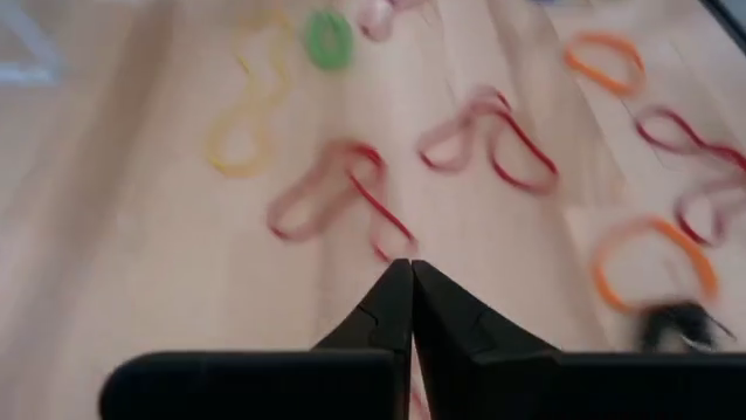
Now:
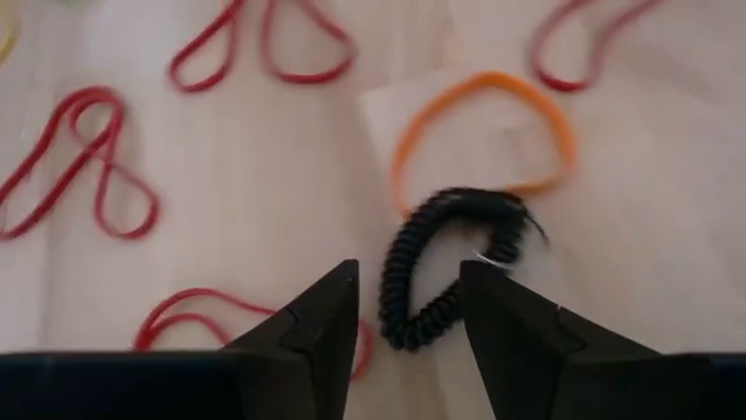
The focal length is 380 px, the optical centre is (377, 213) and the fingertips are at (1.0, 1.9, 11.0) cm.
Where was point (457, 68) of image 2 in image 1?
[629, 209]
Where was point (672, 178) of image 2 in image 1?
out of view
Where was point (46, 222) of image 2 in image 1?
[321, 236]
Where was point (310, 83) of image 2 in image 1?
[526, 190]
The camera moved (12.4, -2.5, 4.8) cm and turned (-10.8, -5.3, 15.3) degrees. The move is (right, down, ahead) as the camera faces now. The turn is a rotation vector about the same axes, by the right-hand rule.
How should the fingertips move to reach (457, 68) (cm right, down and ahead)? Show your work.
Match in image 1: (629, 209)
Lens distortion: small
Corrected for the turn = (629, 209) rotated by (10.8, 5.3, -15.3) degrees = (673, 55)
Disparity in x = 673 - 457 = 216 px
Pixels from centre = 673 - 377 = 296 px
Depth = (focal length * move right - pixels from centre * move ahead) / disparity = (380 * 12.4 - 296 * 4.8) / 216 = (4712 - 1420.8) / 216 = 3291.2 / 216 = 15.2 cm
Right of the camera = (x - centre x) * depth / focal length = (457 - 377) * 15.2 / 380 = 3.2 cm
Down from the camera = (y - centre y) * depth / focal length = (68 - 213) * 15.2 / 380 = -5.8 cm
Offset = (right, down, depth) - fingertips = (3.2, -5.8, 15.2) - (1.0, 1.9, 11.0) = (2.2, -7.7, 4.2) cm
Between the fingers? no
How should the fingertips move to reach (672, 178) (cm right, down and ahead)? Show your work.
Match in image 1: out of view, so can't triangulate
Estimated depth ≈ 12.2 cm
Right of the camera = (x - centre x) * depth / focal length = (672 - 377) * 12.2 / 380 = 9.5 cm
Down from the camera = (y - centre y) * depth / focal length = (178 - 213) * 12.2 / 380 = -1.1 cm
Offset = (right, down, depth) - fingertips = (9.5, -1.1, 12.2) - (1.0, 1.9, 11.0) = (8.5, -3.0, 1.2) cm
Between the fingers? no
